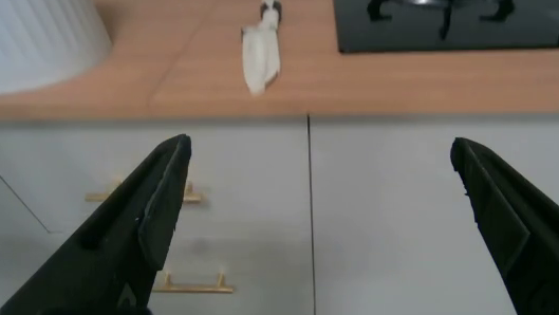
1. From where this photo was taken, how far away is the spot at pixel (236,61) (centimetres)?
37.8
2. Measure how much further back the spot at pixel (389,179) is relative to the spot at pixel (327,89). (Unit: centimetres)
8.8
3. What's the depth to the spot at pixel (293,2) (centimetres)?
45.8
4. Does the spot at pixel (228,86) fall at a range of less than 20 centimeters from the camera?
No
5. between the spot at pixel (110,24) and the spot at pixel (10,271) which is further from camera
spot at pixel (10,271)
